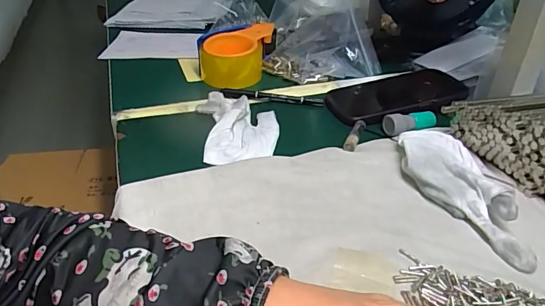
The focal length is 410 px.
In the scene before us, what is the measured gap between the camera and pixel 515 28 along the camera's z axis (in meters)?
0.469

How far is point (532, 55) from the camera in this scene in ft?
1.522

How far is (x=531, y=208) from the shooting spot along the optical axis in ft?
1.350

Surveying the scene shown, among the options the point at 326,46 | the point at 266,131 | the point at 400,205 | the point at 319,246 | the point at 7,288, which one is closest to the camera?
the point at 7,288

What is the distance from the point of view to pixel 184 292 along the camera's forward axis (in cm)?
24.5

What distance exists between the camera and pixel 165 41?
0.764 m

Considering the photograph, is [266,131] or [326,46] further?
[326,46]

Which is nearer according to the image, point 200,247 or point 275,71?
point 200,247

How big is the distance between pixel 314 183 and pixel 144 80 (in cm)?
41.7

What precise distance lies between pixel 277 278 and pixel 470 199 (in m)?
0.214

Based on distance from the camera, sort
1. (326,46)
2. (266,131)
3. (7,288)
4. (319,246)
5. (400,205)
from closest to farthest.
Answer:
(7,288) < (319,246) < (400,205) < (266,131) < (326,46)

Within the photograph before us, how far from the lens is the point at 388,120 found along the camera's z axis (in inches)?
19.55

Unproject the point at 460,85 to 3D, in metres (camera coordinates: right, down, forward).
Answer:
(0.248, -0.090, 0.569)

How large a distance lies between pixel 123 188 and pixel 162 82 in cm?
35.3

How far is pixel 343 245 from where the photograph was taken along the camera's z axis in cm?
35.6

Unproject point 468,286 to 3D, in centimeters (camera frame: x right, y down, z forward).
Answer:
(14.1, 9.6, 32.1)

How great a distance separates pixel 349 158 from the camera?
1.485 ft

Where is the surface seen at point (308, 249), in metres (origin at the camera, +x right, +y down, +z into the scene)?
(0.028, 0.079, 0.349)

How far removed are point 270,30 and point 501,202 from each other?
0.401 m

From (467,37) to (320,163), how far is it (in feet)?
1.257

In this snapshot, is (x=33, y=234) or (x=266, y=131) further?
(x=266, y=131)

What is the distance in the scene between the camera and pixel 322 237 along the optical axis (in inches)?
14.17

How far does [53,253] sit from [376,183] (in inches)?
11.67
